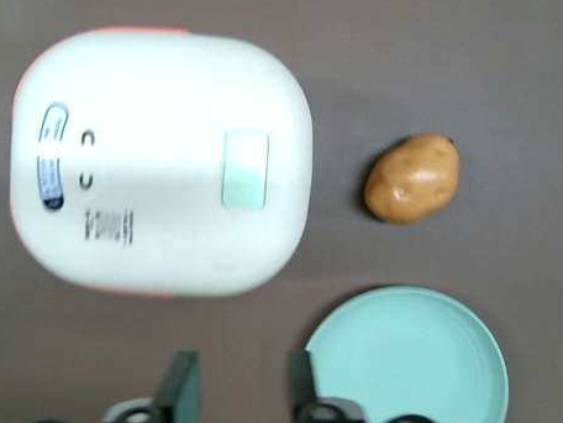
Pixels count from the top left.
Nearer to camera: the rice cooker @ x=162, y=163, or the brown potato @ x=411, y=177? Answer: rice cooker
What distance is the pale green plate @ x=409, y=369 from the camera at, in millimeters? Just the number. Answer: 463
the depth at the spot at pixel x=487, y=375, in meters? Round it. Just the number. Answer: 0.46
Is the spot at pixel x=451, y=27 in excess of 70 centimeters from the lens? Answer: no
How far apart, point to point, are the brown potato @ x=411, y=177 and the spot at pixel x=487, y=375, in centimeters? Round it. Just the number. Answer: 21
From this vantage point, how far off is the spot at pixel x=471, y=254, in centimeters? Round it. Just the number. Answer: 46
